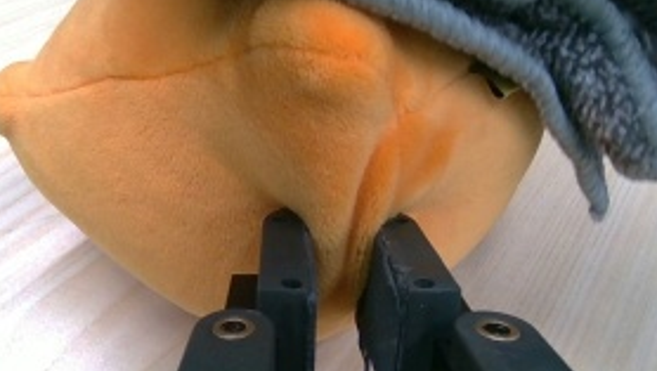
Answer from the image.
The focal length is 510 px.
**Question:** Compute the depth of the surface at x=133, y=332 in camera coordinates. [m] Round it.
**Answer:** The depth is 0.15 metres.

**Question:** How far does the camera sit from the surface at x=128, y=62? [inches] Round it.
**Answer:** That's 4 inches.

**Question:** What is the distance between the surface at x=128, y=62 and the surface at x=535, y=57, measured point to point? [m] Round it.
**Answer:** They're about 0.08 metres apart.

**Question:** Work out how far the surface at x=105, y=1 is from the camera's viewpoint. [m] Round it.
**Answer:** The depth is 0.11 metres.

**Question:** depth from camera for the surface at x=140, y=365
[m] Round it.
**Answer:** Close to 0.14 metres.

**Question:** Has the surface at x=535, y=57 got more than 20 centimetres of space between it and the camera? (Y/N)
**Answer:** N

